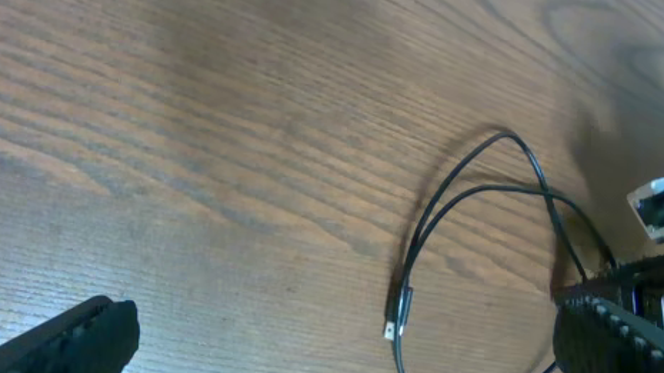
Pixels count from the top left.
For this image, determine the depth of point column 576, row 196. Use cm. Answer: 41.2 centimetres
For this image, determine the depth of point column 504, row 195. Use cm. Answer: 38.5 centimetres
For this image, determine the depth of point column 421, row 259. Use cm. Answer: 35.6 centimetres
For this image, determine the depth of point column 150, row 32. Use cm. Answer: 29.2 centimetres
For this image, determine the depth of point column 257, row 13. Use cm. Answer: 31.6 centimetres
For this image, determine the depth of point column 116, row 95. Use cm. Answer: 28.5 centimetres
